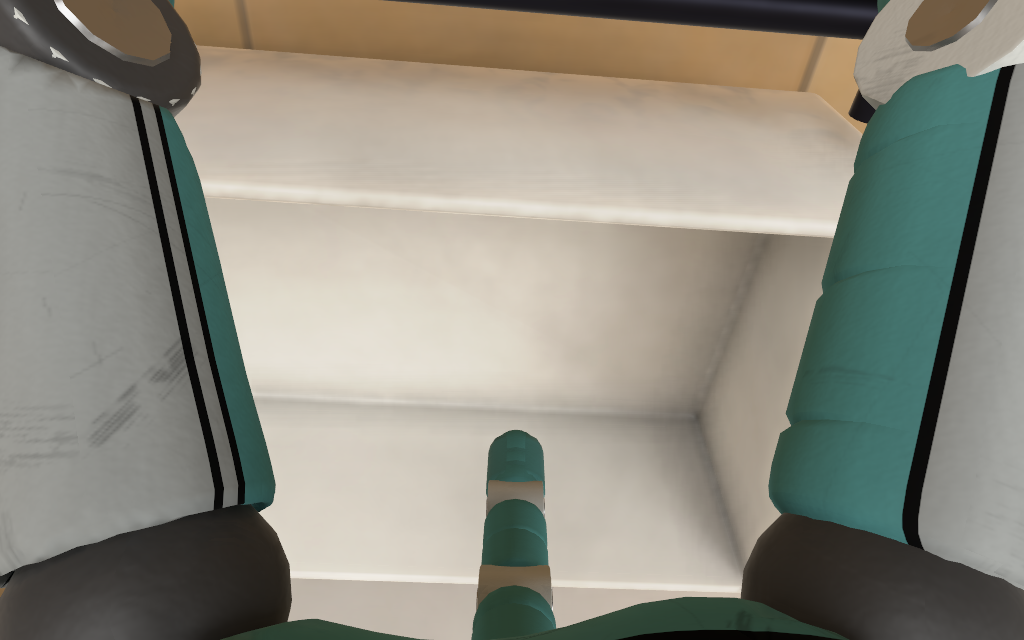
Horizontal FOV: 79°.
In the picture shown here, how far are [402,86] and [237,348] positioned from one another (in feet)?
0.952

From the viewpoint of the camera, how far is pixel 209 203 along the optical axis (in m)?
0.399

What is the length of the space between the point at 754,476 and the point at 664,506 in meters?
0.073

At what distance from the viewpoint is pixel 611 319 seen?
46.1 centimetres

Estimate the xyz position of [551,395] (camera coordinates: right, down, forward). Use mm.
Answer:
(32, 62, 512)

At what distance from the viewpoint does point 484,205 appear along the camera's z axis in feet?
0.758

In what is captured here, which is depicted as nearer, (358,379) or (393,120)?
(393,120)

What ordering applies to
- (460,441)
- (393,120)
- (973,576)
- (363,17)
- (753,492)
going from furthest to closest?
1. (460,441)
2. (753,492)
3. (363,17)
4. (393,120)
5. (973,576)

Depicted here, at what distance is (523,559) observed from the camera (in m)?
0.157

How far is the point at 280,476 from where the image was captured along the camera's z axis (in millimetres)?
450

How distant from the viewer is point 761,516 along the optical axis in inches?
15.73

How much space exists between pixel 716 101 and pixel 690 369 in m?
0.226

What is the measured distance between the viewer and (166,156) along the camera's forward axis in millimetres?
53

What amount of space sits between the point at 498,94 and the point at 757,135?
12.9 centimetres

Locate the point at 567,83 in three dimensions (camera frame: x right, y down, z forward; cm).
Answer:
(3.0, -12.9, 33.9)

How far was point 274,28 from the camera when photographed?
388 mm

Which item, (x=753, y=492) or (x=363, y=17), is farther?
(x=753, y=492)

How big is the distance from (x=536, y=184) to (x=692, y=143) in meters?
0.090

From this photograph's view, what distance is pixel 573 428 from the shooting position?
19.95 inches

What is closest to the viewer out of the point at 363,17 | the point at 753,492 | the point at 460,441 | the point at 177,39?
the point at 177,39

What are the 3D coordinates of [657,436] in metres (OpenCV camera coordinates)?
(0.118, 0.095, 0.507)

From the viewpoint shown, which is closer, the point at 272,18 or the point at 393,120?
the point at 393,120

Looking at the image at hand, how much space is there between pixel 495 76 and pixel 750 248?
8.20 inches
